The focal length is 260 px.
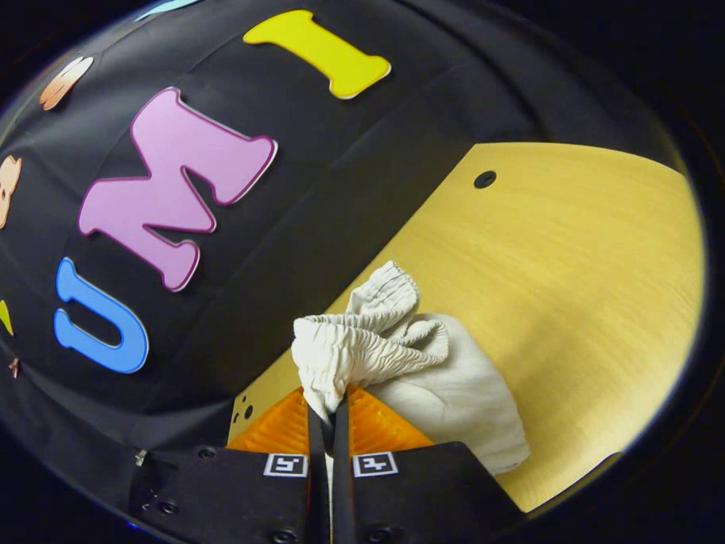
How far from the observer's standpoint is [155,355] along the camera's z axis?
1.412 feet

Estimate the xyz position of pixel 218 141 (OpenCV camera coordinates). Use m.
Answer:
(-0.220, -0.243, 0.311)

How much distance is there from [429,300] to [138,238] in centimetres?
50.0

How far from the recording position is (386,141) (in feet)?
1.424

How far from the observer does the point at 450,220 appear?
0.435 meters

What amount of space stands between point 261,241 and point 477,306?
0.363m

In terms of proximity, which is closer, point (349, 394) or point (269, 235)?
point (349, 394)

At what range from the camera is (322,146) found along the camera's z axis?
388 mm

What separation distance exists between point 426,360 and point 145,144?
1.679ft

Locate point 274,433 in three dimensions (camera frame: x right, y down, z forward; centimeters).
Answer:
(-3.1, 7.3, 7.8)

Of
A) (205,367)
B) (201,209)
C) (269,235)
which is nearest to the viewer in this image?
(201,209)

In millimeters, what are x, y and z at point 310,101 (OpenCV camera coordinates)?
(-73, -334, 341)

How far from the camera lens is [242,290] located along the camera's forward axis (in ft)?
1.493

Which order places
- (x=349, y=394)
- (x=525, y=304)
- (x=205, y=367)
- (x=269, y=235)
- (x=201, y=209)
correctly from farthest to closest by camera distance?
1. (x=205, y=367)
2. (x=269, y=235)
3. (x=201, y=209)
4. (x=525, y=304)
5. (x=349, y=394)

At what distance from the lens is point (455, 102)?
449 millimetres

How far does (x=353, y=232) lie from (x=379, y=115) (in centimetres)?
27.3

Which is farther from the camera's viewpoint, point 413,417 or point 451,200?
point 451,200

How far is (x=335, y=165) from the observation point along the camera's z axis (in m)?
0.416

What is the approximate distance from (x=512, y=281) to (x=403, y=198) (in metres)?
0.326

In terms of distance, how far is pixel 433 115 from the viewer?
0.448 m

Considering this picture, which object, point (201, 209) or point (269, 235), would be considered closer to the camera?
point (201, 209)

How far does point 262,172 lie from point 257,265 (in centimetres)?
19.3

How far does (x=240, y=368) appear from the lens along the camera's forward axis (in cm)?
56.6
